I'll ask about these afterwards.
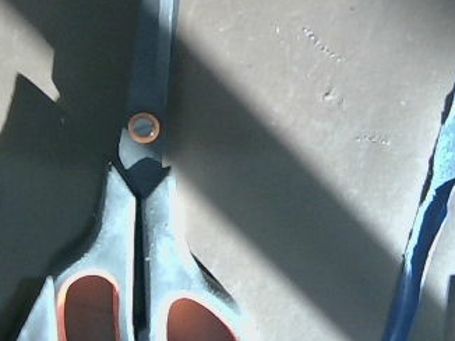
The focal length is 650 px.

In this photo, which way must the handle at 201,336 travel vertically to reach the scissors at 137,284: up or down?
up
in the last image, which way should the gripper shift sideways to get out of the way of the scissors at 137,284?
right
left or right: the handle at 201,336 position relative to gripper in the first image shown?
left
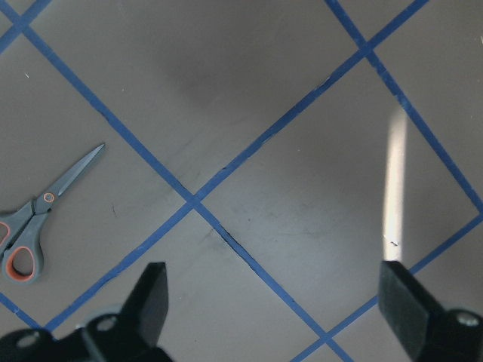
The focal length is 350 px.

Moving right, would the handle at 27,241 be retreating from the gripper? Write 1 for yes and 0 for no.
0
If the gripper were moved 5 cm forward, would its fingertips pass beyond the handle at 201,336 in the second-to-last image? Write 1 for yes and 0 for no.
0
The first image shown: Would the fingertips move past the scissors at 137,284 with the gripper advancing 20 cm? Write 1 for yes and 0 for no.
1
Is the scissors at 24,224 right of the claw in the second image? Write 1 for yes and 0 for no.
0
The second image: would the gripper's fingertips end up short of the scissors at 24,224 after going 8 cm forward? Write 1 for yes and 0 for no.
1
